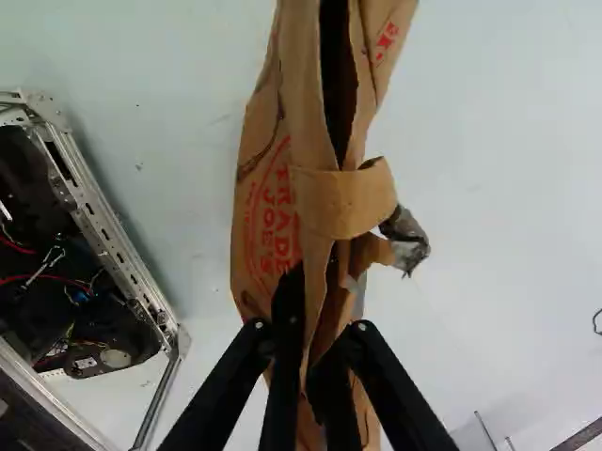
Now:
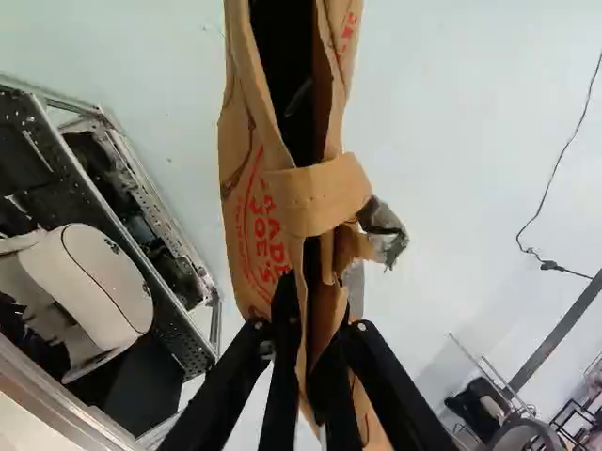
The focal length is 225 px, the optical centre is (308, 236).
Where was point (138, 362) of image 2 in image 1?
out of view
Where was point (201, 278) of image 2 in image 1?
[160, 325]
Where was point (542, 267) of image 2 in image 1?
out of view
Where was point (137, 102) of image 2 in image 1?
[97, 85]
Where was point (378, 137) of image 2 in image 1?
[439, 168]
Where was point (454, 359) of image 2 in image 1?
[472, 437]
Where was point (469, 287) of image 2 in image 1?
[515, 367]
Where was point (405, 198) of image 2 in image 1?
[459, 254]
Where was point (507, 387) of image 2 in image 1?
out of view
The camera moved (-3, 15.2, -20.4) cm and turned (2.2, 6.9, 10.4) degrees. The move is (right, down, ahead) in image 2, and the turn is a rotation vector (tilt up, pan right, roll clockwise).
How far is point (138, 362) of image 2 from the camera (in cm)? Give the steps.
In image 1: out of view, so can't triangulate
Depth by eye: about 33.4 cm
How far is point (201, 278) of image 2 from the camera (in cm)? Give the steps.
In image 1: (160, 325)
Lens distortion: small
Without the rotation = (160, 325) rotated by (-2.2, -6.9, -10.4) degrees = (137, 375)
Parallax in y = 375 - 278 = 97 px
Pixels from centre = 375 - 236 = 139 px
Depth = (focal length * move down - pixels from centre * move ahead) / parallax = (225 * 15.2 - 139 * (-20.4)) / 97 = (3420 - (-2835.6)) / 97 = 6255.6 / 97 = 64.5 cm
